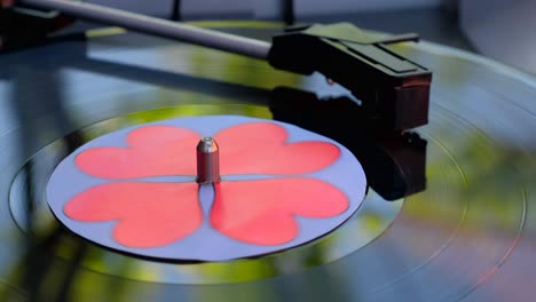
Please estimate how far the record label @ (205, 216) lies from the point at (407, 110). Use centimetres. Best guess: 8.7 centimetres.
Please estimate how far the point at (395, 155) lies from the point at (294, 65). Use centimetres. Best guess: 7.4 centimetres.
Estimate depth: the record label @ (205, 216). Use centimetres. Depth: 35.3 centimetres.
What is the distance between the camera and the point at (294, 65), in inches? The depth is 17.7 inches.
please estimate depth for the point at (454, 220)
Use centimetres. Maybe 34.8 centimetres.
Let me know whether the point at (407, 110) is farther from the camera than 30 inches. no
